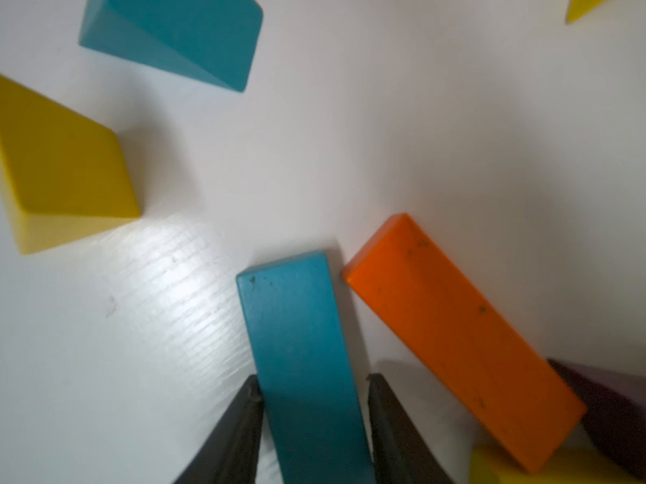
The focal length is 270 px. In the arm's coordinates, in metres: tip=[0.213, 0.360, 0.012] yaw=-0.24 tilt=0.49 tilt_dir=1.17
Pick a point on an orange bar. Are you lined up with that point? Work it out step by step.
Orange bar: pixel (459, 335)
Spot straight below the gripper: (312, 392)
Error right in the image ≈ 0.049 m
Error up in the image ≈ 0.020 m
Image right, in the arm's axes = (cos(yaw), sin(yaw)) = (cos(-0.24), sin(-0.24)) = (0.971, -0.238)
Image up, in the arm's axes = (-sin(yaw), cos(yaw)) = (0.238, 0.971)
Move = error right × image right + error up × image up = 0.049 × (0.971, -0.238) + 0.020 × (0.238, 0.971) = (0.052, 0.008) m
New position = tip + move = (0.213, 0.360) + (0.052, 0.008) = (0.265, 0.368) m
Distance to move = √(0.052² + 0.008²) = 0.053 m
Lined up (within 0.02 m)? 0.053 ≥ 0.02, so no
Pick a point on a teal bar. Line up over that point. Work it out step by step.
Teal bar: pixel (295, 335)
Spot straight below the gripper: (312, 392)
Error right in the image ≈ -0.007 m
Error up in the image ≈ 0.020 m
Image right, in the arm's axes = (cos(yaw), sin(yaw)) = (cos(-0.24), sin(-0.24)) = (0.971, -0.238)
Image up, in the arm's axes = (-sin(yaw), cos(yaw)) = (0.238, 0.971)
Move = error right × image right + error up × image up = -0.007 × (0.971, -0.238) + 0.020 × (0.238, 0.971) = (-0.002, 0.021) m
New position = tip + move = (0.213, 0.360) + (-0.002, 0.021) = (0.211, 0.381) m
Distance to move = √((-0.002)² + 0.021²) = 0.021 m
Lined up to begin with (within 0.02 m)? 0.021 ≥ 0.02, so no
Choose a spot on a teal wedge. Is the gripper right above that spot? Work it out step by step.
Teal wedge: pixel (179, 37)
Spot straight below the gripper: (312, 392)
Error right in the image ≈ -0.042 m
Error up in the image ≈ 0.104 m
Image right, in the arm's axes = (cos(yaw), sin(yaw)) = (cos(-0.24), sin(-0.24)) = (0.971, -0.238)
Image up, in the arm's axes = (-sin(yaw), cos(yaw)) = (0.238, 0.971)
Move = error right × image right + error up × image up = -0.042 × (0.971, -0.238) + 0.104 × (0.238, 0.971) = (-0.016, 0.111) m
New position = tip + move = (0.213, 0.360) + (-0.016, 0.111) = (0.197, 0.471) m
Distance to move = √((-0.016)² + 0.111²) = 0.112 m
Lined up (within 0.02 m)? 0.112 ≥ 0.02, so no
